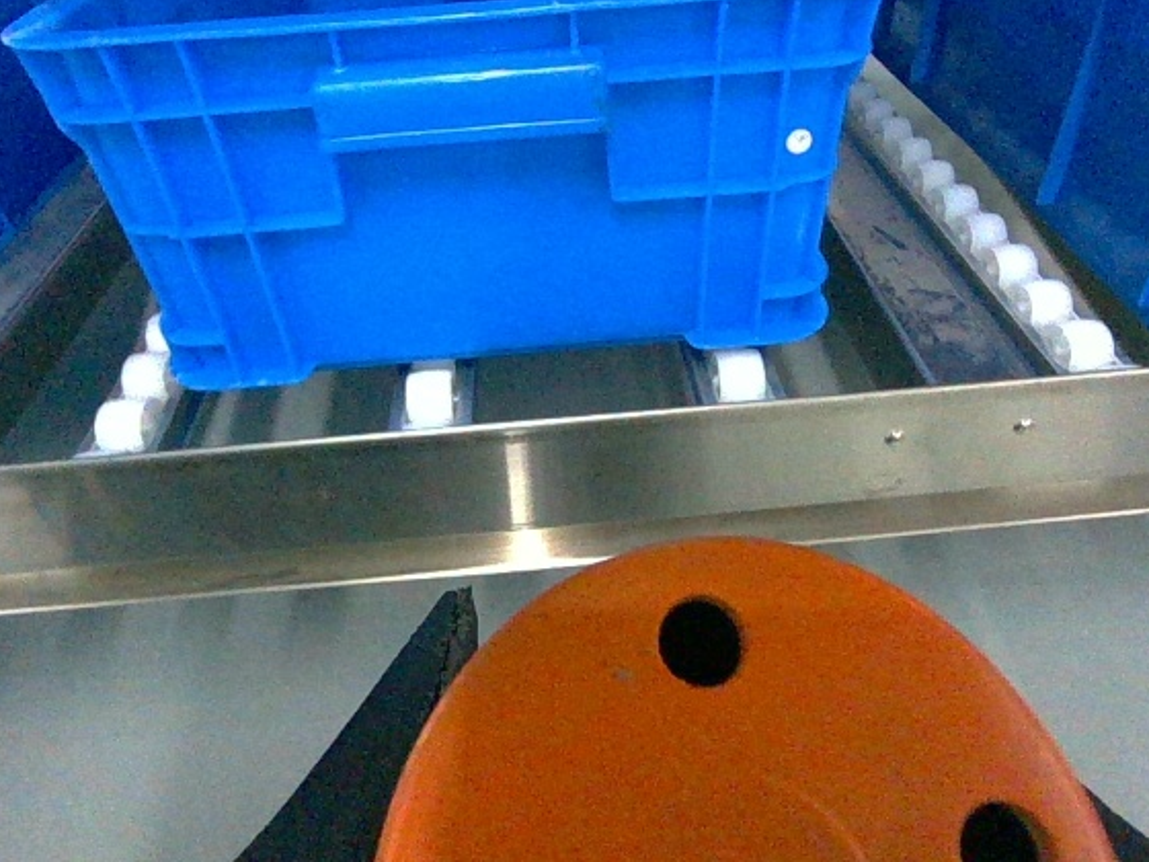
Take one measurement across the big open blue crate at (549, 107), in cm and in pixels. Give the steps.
True size ≈ 29.8 cm
Opposite edges: (81, 147), (852, 82)
Size in the image = √((852 - 81)² + (147 - 82)²) = 774 px
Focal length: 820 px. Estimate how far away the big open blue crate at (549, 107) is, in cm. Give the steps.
Distance from the camera = focal length · true size / size in the image = 820 · 29.8 / 774 = 31.6 cm
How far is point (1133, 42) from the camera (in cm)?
39.2
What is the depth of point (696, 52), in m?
0.30
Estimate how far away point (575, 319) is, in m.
0.38
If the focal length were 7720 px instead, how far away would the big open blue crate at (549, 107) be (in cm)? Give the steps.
Distance from the camera = focal length · true size / size in the image = 7720 · 29.8 / 774 = 297.2 cm
